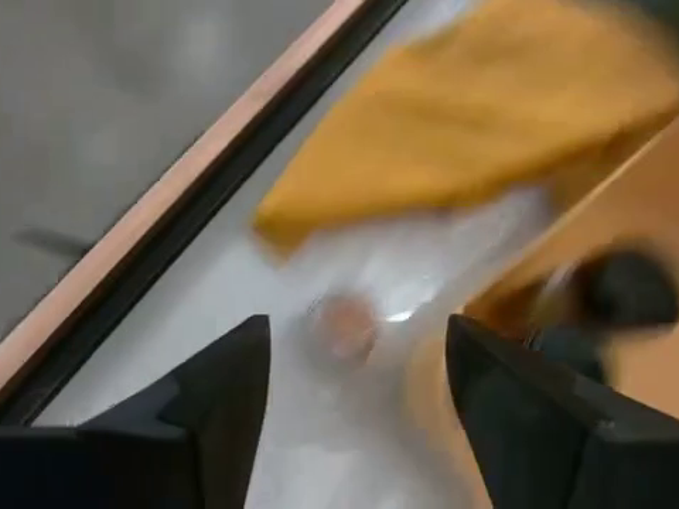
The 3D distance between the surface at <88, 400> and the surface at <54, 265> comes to 97.6 cm.
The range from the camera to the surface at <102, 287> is 26.7 cm.
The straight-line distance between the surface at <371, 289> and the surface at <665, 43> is 27.5 cm.
